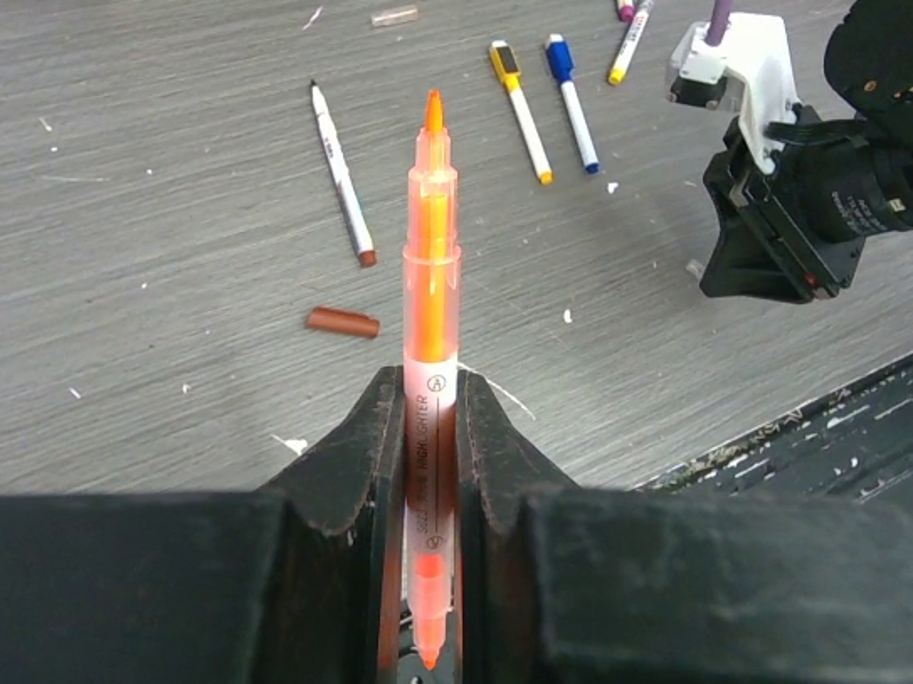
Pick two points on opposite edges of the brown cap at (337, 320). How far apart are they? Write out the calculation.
Actual size: about 4.1 cm
Edges: (309, 316), (378, 328)
Size in the image = sqrt((378 - 309)^2 + (328 - 316)^2) = 70 px
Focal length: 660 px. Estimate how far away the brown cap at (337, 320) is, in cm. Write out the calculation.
Distance = focal length * actual size / size in the image = 660 * 4.1 / 70 = 38.7 cm
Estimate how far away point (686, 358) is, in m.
0.44
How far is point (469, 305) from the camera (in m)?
0.42
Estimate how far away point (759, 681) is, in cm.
2.9
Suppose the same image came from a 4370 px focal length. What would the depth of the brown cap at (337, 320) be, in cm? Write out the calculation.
Distance = focal length * actual size / size in the image = 4370 * 4.1 / 70 = 256.0 cm
